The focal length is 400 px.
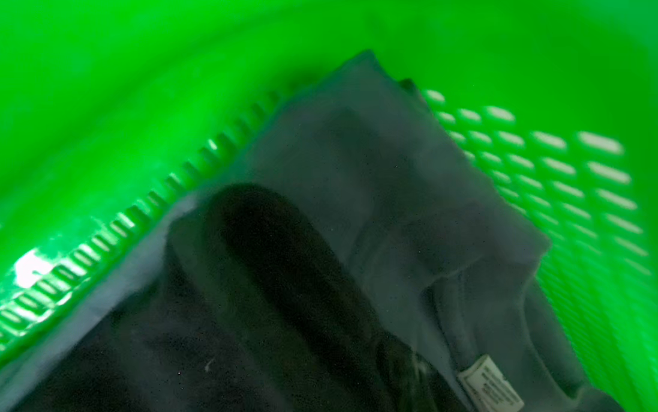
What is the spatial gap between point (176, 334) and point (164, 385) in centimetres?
1.6

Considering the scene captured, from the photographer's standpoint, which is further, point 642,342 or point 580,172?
point 642,342

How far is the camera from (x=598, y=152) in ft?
0.230

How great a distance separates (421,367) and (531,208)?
0.056 m

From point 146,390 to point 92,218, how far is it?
0.158 feet

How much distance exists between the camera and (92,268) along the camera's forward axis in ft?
0.454

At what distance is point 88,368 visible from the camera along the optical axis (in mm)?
136

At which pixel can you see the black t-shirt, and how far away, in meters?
(195, 364), 0.125 meters

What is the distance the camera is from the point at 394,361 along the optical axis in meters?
0.089

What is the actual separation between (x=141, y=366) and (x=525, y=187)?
11.7 centimetres

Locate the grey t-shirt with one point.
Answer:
(382, 176)

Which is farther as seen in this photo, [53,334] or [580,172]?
[53,334]

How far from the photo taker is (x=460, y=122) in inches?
4.14

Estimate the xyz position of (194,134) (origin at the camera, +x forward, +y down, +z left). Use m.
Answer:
(0.120, -0.020, 0.037)

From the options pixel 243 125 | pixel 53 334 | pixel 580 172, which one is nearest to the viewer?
pixel 580 172

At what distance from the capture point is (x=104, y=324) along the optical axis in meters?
0.137

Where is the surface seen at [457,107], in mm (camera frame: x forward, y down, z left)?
(101, -25, -34)

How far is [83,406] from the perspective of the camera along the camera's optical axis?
0.135 meters

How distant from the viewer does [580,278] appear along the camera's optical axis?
0.400 feet
